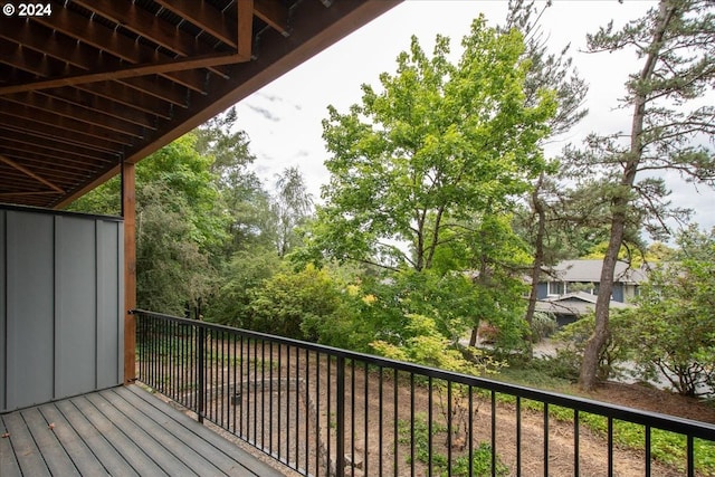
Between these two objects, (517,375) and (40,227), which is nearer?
(40,227)

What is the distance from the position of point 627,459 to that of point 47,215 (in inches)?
284

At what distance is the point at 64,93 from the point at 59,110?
0.74 ft

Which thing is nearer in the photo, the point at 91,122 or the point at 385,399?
the point at 91,122

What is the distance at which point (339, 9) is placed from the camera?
142cm

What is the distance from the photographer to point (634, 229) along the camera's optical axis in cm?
779

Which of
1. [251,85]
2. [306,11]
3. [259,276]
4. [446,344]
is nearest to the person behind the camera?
[306,11]

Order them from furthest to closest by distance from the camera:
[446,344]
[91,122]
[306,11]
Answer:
[446,344] > [91,122] > [306,11]

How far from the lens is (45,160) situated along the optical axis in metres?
3.76

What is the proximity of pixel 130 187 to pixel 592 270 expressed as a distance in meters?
19.8

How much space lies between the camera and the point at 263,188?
42.5 feet

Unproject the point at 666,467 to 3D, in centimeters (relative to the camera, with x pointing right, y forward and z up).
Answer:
(382, 402, -283)

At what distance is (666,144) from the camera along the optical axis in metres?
6.98

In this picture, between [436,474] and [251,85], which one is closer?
[251,85]

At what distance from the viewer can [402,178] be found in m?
6.58

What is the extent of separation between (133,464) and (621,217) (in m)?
9.67

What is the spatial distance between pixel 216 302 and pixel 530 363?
8666 millimetres

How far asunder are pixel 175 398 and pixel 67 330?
3.90 ft

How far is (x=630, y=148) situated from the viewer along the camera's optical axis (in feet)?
24.4

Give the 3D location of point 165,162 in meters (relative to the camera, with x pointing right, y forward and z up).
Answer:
(-4.88, 8.28, 1.94)

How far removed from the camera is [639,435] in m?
4.78

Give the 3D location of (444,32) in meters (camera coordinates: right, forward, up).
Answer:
(1.86, 7.00, 4.43)

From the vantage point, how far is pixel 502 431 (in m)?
4.61
